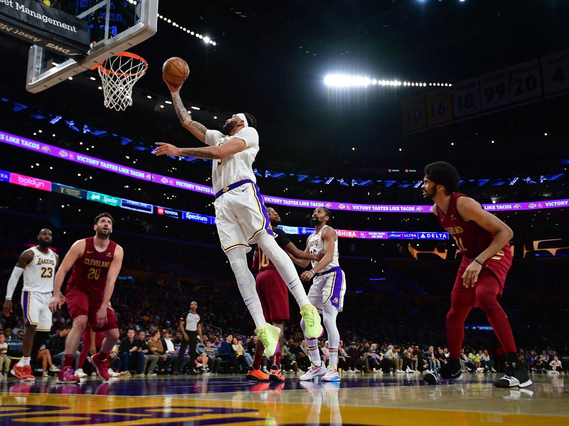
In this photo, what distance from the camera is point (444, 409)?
2.43 meters

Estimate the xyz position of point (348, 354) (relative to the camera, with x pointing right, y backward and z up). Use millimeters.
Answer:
(2194, -17650, -4868)

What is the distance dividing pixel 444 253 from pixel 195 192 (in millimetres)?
20760

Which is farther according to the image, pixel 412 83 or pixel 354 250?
pixel 354 250

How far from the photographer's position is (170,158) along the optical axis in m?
31.9

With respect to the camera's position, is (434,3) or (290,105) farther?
(290,105)

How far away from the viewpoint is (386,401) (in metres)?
2.94

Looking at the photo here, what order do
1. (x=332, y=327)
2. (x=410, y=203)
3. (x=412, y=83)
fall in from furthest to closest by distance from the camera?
(x=410, y=203), (x=412, y=83), (x=332, y=327)

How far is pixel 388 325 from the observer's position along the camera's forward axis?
3029 cm

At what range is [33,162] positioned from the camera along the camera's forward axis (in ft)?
86.4

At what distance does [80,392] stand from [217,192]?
1960 millimetres

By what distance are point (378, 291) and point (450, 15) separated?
62.6 feet

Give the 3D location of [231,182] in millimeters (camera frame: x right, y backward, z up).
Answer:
(-466, -4500, 270)

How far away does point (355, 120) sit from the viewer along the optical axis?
38609 millimetres

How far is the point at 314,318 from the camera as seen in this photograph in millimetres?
4357

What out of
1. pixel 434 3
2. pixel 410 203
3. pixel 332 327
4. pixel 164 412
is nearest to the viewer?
pixel 164 412

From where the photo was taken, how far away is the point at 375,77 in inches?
1230

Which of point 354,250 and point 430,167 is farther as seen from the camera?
point 354,250

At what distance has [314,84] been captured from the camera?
32850mm

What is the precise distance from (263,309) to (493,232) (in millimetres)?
3221

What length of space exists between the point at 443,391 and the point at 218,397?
1633 millimetres

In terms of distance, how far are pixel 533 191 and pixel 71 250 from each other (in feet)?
128

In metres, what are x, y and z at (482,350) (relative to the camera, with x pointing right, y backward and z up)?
(9.64, -25.29, -6.70)
